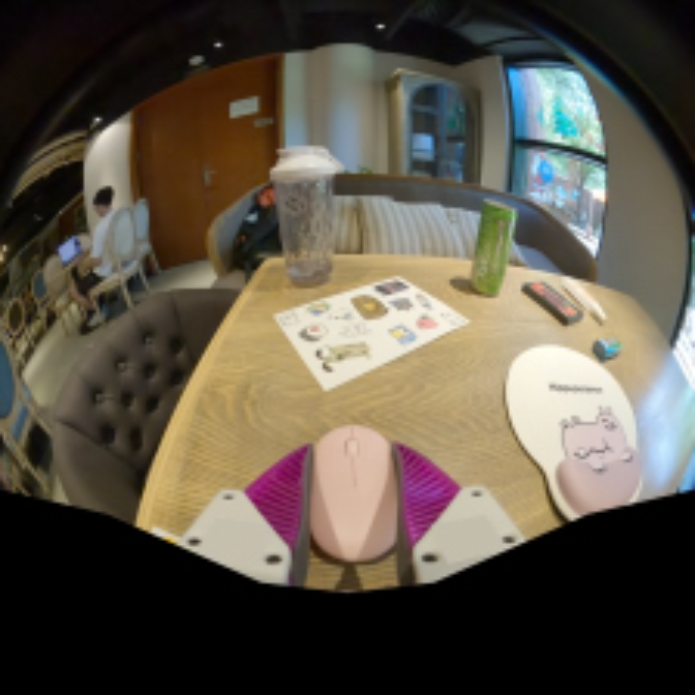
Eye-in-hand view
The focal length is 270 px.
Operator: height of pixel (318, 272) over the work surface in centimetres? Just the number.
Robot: 2.1
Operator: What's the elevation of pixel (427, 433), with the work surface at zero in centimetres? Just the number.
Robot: 0.0
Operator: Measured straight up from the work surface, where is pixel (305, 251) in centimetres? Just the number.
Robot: 5.9
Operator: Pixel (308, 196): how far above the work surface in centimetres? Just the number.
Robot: 14.0
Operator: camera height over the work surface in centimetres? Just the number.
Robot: 19.5
